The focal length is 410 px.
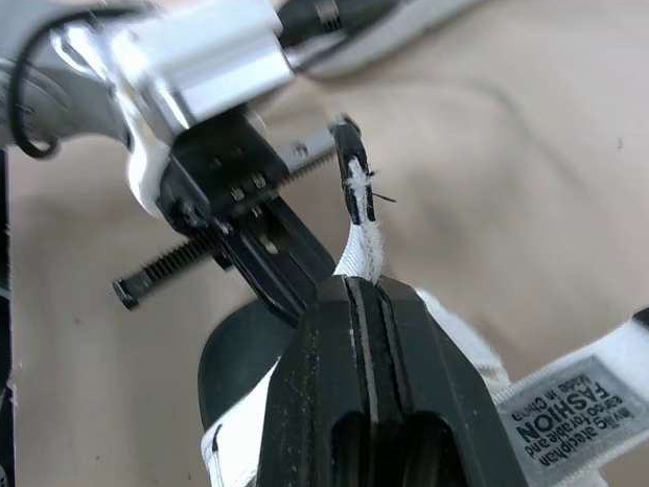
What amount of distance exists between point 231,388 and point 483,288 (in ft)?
0.385

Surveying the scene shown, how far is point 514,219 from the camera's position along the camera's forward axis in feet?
0.642

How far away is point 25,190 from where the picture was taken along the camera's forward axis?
0.937 ft

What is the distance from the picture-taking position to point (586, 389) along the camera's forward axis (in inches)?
3.24

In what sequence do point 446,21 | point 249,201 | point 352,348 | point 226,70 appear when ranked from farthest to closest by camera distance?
point 446,21, point 249,201, point 226,70, point 352,348

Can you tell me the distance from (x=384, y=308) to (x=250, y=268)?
9.5 centimetres

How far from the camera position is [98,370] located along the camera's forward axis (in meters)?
0.206

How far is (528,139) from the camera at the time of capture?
0.218 metres

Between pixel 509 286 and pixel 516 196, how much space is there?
50mm

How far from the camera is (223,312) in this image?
203mm

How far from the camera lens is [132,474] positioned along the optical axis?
177 mm

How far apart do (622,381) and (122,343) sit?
0.692 feet

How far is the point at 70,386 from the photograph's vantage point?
206 millimetres

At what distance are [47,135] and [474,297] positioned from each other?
0.721 ft

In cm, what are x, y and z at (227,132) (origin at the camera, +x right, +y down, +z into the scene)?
(-3.8, -4.3, 15.9)

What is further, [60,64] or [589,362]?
[60,64]

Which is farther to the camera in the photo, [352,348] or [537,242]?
[537,242]

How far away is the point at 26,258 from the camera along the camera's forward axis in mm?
255

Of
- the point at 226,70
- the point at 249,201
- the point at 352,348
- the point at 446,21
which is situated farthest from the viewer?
the point at 446,21

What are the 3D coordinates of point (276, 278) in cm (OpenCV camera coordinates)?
(-1.8, 1.3, 15.7)

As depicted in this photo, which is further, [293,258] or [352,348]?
[293,258]

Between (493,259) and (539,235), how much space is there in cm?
2.5

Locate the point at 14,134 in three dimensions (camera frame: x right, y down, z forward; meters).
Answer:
(-0.142, -0.050, 0.184)
